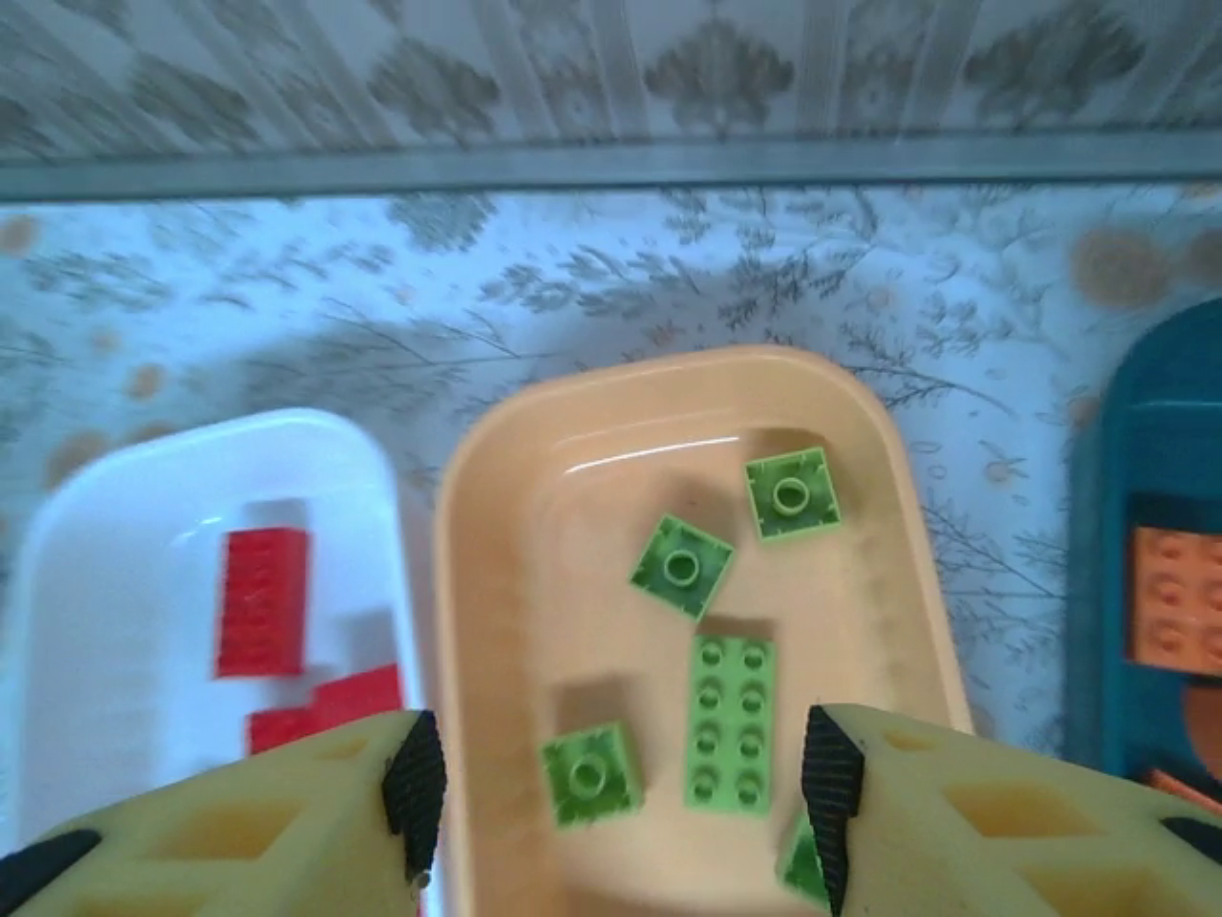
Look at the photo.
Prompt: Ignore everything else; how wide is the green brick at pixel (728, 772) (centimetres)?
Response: 3.1 centimetres

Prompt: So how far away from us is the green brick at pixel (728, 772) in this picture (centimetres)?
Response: 27.6 centimetres

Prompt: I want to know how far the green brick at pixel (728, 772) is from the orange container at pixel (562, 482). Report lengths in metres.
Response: 0.133 metres

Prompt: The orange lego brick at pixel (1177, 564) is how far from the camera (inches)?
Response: 10.2 inches

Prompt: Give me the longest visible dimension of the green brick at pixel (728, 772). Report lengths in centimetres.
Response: 6.3 centimetres

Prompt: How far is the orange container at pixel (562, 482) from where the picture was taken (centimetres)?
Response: 32.2 centimetres

